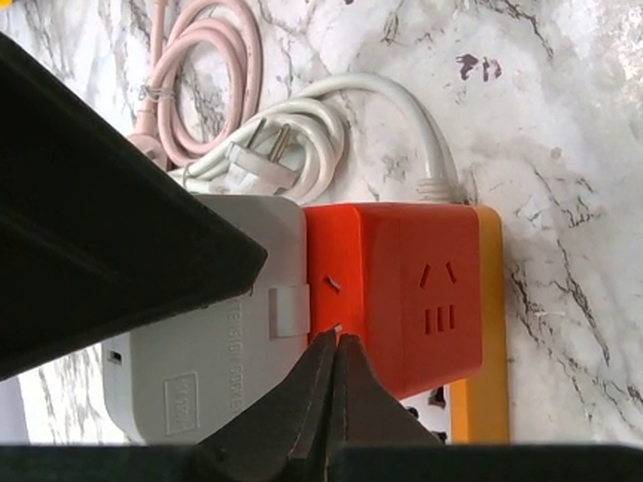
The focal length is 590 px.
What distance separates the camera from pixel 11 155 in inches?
4.30

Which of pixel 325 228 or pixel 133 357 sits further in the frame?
pixel 325 228

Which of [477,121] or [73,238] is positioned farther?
[477,121]

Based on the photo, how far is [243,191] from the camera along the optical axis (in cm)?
27.5

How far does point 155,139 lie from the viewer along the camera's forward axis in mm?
388

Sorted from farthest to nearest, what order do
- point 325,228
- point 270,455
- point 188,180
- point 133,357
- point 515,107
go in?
point 188,180, point 515,107, point 325,228, point 133,357, point 270,455

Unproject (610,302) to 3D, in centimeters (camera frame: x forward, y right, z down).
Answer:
(19.7, 10.2, 2.2)

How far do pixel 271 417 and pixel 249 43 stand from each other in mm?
281

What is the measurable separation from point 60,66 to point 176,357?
472 mm

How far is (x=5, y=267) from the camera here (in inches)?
4.39

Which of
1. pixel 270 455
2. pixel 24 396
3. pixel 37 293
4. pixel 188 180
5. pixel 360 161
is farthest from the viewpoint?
pixel 24 396

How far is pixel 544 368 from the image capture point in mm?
215

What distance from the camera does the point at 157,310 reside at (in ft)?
0.43

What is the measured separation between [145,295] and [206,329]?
0.02 m

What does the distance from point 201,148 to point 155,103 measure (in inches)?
1.98

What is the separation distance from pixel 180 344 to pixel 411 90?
0.16 m

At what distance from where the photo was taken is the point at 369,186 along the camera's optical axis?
27.7cm

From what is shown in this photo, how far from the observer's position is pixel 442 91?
24.7 cm

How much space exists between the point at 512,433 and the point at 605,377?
0.05m

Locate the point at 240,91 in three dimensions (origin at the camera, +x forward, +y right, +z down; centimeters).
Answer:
(33.3, -4.4, -8.3)

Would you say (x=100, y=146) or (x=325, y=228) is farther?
(x=325, y=228)

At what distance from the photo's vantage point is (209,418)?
14.9cm

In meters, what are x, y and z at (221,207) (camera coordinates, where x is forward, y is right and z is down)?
(0.155, -0.026, -0.009)
